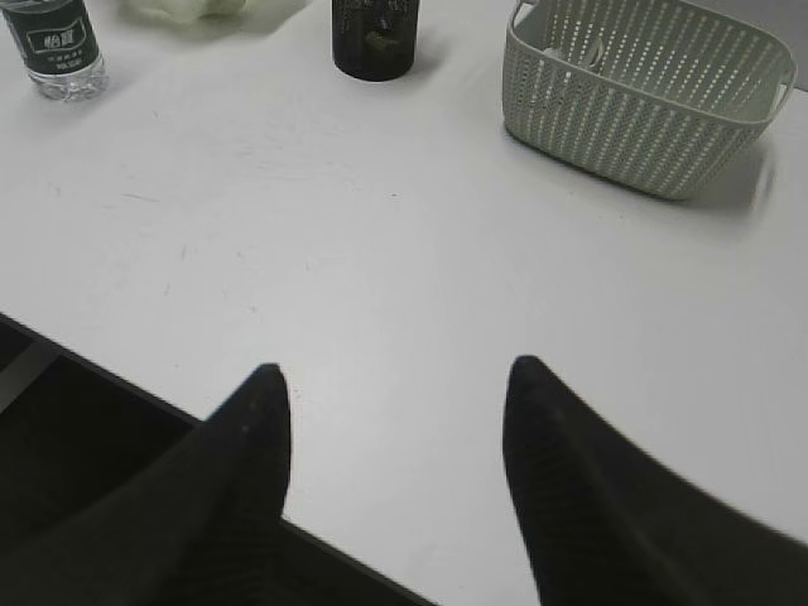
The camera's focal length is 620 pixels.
(1) How far is the basket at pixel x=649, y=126 displaced sideways from the gripper fingers? [centimetres] Digits only. Use signs: + is right.
Solution: +18.3
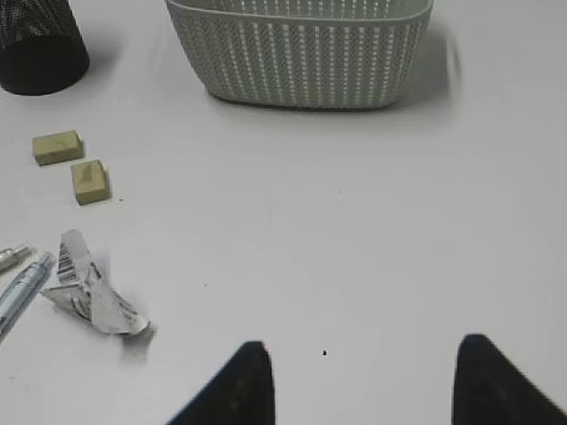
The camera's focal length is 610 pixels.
(2) How far is the basket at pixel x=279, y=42 displaced sideways from the gripper fingers? [centimetres] Digits only. Positive means right.
Solution: -5.7
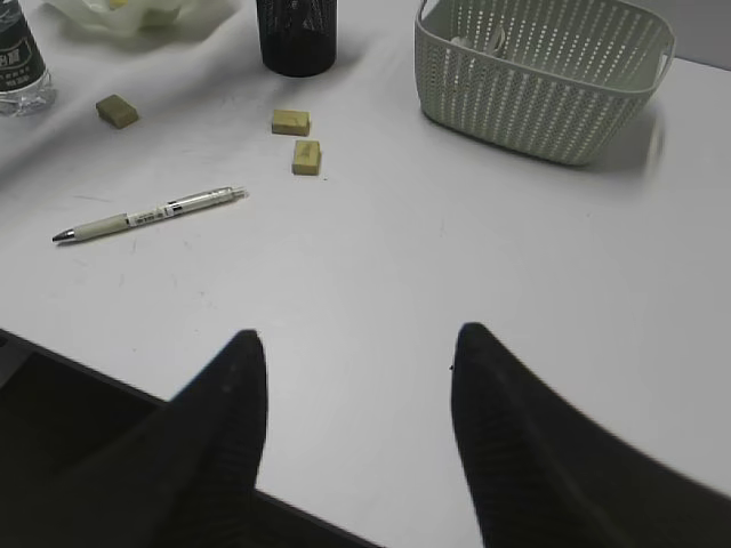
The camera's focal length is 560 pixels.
(3) How far is the pen displaced sideways from the gripper fingers? [centimetres] Digits only. Use signs: + is right.
Solution: -17.9
